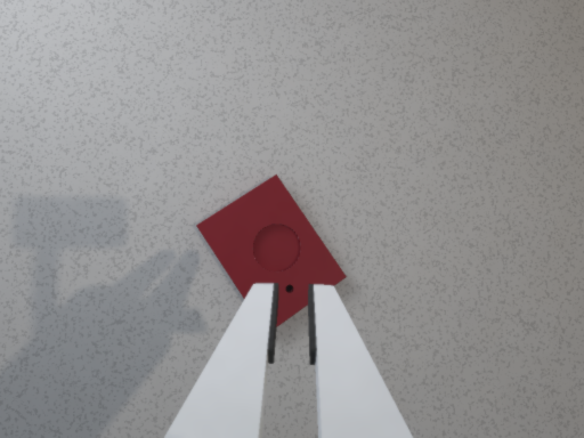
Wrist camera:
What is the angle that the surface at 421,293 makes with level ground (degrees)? 0
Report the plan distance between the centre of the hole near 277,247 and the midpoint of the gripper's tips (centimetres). 2.0
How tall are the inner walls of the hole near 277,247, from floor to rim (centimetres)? 0.4
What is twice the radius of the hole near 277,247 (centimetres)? 4.0
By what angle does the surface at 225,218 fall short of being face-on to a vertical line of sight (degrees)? 0
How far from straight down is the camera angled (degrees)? 8
